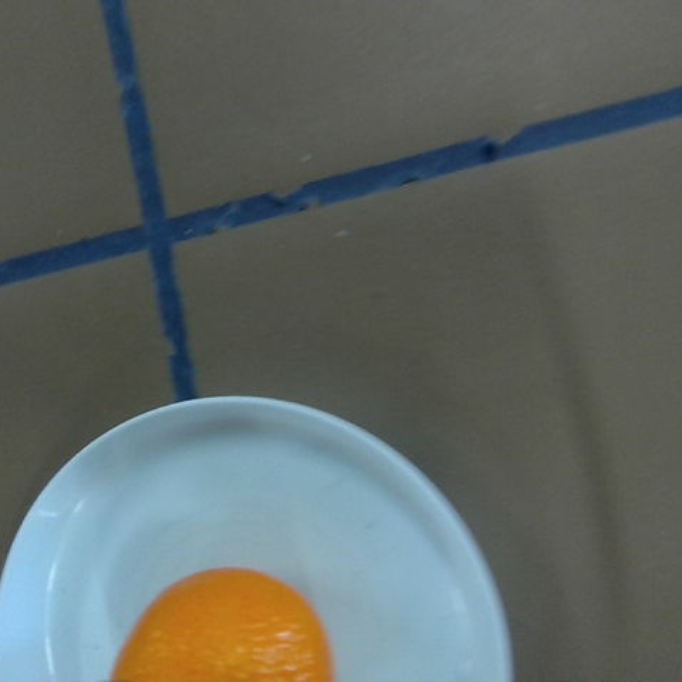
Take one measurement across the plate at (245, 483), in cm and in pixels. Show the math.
Actual span: about 16.9 cm
Opposite edges: (14, 539), (472, 539)
Span in the image = 472 - 14 = 458 px
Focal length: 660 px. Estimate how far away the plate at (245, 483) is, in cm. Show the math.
Distance from the camera = focal length * actual span / span in the image = 660 * 16.9 / 458 = 24.4 cm
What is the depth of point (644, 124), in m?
0.23
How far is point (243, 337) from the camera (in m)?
0.25
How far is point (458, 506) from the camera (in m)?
0.24
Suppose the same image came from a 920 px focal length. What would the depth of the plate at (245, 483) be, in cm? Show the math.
Distance from the camera = focal length * actual span / span in the image = 920 * 16.9 / 458 = 33.9 cm
